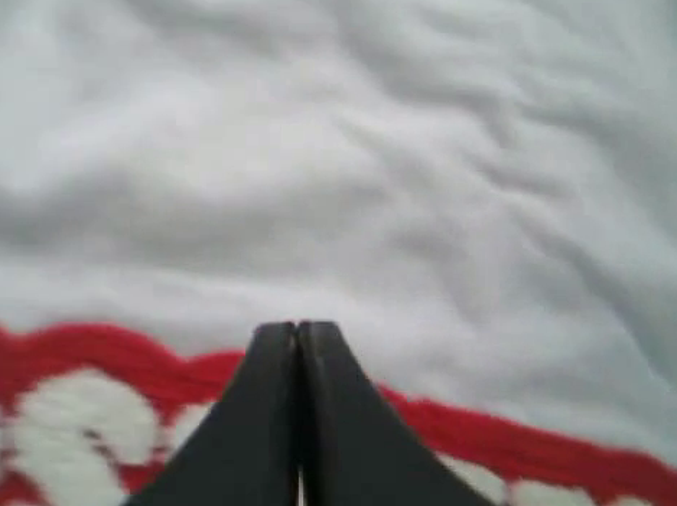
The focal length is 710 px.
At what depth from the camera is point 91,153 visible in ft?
0.526

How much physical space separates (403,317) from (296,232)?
1.35 inches

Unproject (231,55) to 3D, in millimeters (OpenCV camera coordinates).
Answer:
(-26, -49, 171)

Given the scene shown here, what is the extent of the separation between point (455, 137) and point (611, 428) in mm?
85

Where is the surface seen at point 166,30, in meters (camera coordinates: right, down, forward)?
(-0.042, -0.054, 0.166)

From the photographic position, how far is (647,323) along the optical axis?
202 mm

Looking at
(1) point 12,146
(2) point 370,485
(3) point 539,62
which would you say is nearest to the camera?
(2) point 370,485

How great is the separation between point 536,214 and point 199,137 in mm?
91

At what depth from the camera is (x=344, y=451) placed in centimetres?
8.0

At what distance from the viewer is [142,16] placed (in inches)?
6.47

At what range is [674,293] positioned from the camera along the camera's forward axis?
0.671ft

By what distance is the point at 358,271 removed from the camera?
0.179 meters

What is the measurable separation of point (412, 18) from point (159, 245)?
0.293ft

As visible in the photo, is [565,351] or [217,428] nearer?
[217,428]

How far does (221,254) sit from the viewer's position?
6.65 inches

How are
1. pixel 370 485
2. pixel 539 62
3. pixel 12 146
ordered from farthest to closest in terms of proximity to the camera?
pixel 539 62, pixel 12 146, pixel 370 485

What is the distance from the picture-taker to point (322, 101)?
0.583ft

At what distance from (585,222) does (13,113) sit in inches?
5.84

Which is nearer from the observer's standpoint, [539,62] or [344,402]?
[344,402]

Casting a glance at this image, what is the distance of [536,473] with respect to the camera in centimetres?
18.9

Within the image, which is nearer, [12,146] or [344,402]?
[344,402]

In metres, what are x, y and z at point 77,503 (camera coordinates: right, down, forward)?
(-0.057, 0.054, 0.158)

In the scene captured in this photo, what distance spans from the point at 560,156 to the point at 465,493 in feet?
0.467
